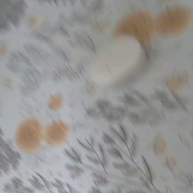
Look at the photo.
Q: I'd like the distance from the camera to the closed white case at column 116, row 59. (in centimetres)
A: That's 28.2 cm.
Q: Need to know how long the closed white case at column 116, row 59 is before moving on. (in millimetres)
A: around 58 mm
